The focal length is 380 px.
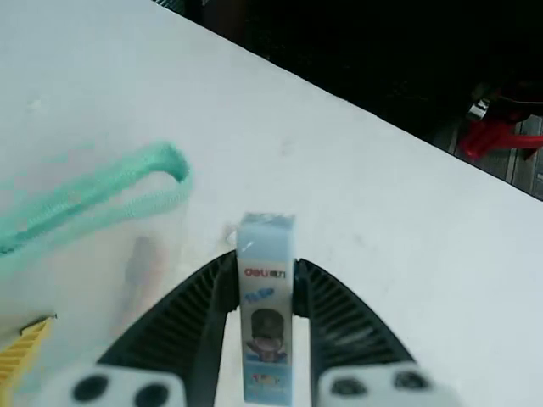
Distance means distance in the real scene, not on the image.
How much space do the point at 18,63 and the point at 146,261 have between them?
269 millimetres

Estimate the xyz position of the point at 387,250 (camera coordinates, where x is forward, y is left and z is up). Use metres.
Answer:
(0.425, -0.120, -0.052)

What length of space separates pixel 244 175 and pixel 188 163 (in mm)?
62

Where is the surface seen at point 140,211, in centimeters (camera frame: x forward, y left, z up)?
(38.1, 13.8, -0.8)

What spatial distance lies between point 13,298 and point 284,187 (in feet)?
0.89

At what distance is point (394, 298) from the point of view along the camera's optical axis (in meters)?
0.40

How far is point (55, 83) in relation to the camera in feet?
1.37

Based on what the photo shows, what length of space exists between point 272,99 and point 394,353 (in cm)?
42.1

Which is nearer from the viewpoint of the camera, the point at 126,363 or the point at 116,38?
the point at 126,363

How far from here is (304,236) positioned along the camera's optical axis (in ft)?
1.34

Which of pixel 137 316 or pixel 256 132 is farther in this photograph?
pixel 256 132

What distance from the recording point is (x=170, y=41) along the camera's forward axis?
47.2cm

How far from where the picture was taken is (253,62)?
1.600 feet

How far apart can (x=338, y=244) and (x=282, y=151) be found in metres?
0.13

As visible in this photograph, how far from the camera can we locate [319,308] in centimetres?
10.5

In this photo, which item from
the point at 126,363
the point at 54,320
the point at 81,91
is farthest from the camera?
the point at 81,91

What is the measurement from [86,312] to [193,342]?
292mm

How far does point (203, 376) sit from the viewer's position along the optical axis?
0.289 ft

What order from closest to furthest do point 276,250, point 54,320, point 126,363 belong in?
point 126,363 < point 276,250 < point 54,320

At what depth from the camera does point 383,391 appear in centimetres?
7.2

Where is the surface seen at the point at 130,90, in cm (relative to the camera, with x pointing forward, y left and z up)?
(43.4, 16.8, 12.8)

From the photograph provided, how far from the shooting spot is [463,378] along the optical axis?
1.265ft
